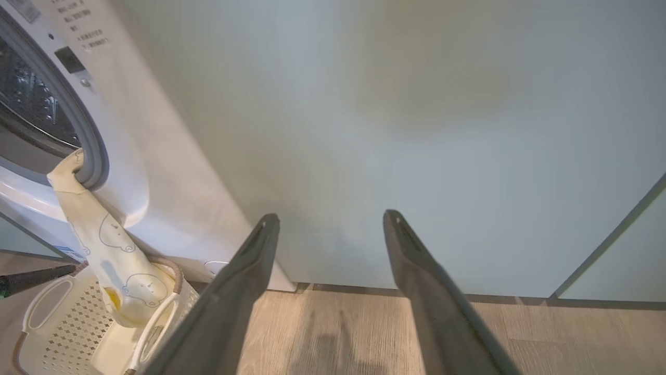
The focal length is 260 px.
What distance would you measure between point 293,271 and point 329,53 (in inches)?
14.07

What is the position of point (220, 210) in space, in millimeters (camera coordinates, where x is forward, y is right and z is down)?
(333, -150, 28)

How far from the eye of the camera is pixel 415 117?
0.197m

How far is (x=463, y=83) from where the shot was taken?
174mm

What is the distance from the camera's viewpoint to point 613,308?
1.356 ft

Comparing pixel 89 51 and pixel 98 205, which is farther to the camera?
pixel 98 205

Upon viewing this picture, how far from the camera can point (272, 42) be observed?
171 millimetres

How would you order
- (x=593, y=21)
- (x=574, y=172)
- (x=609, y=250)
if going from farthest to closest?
(x=609, y=250) → (x=574, y=172) → (x=593, y=21)

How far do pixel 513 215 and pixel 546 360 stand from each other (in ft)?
1.023

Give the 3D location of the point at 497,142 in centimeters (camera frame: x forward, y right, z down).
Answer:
(20.4, 13.2, -3.8)

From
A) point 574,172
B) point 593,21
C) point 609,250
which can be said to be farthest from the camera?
point 609,250

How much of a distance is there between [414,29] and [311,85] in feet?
0.258

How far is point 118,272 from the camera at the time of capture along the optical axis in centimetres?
42.1

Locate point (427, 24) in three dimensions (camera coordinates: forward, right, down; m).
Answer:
(0.151, 0.057, -0.101)

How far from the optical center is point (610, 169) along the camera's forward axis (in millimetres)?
206

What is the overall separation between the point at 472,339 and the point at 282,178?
0.235 metres

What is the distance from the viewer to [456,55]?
16.2cm

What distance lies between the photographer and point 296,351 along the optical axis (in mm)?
458

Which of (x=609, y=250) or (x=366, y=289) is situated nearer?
(x=609, y=250)

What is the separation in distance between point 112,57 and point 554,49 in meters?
0.320

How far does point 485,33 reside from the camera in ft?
0.493

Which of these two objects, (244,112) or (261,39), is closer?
(261,39)

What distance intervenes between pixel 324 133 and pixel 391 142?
58mm
